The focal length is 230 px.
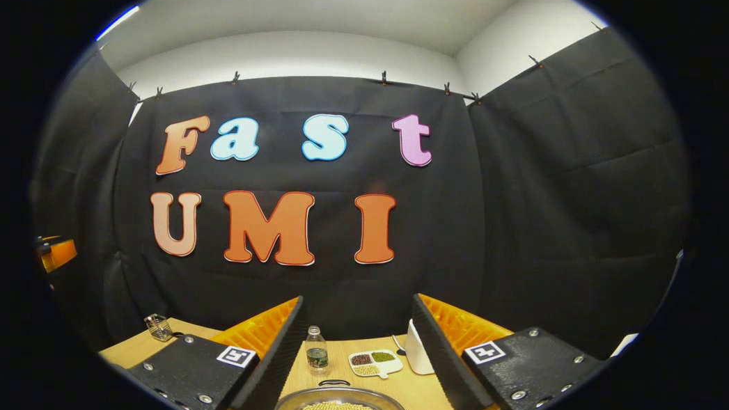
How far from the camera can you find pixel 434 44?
5.872ft

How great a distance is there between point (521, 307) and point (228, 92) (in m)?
1.75

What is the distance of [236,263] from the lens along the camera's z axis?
71.0 cm

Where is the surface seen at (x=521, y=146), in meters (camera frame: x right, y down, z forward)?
(0.702, -0.290, 0.786)

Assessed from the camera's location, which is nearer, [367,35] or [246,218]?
[246,218]

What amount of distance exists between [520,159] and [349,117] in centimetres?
80.0

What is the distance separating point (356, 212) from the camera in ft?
2.80

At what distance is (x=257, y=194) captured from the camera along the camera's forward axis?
0.77 metres

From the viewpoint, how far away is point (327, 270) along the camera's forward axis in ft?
2.63

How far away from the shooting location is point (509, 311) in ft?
2.26

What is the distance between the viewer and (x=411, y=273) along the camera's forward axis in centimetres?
88.3

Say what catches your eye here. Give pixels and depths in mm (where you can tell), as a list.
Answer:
- glass jar [158,327]
- small bottle [317,351]: 440 mm
- small dark handle [334,384]

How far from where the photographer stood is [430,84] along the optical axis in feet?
5.71

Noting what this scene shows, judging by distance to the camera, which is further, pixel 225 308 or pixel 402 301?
pixel 402 301

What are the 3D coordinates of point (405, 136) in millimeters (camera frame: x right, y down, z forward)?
(188, -349, 957)

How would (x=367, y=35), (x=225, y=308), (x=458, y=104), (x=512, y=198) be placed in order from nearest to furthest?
(x=225, y=308) → (x=512, y=198) → (x=458, y=104) → (x=367, y=35)

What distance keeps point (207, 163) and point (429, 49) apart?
2599 mm

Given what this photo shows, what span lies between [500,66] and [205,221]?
243.0cm
